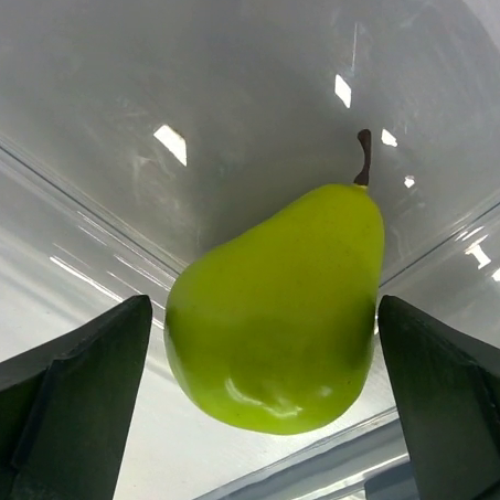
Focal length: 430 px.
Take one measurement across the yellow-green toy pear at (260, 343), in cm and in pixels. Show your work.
Actual size ≈ 8.4 cm
Opposite edges: (191, 398), (383, 248)
Size in pixels = sqrt((383 - 191)^2 + (398 - 248)^2) = 244 px
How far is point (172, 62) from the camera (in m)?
0.14
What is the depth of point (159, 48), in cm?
14.2
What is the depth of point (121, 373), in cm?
12.1
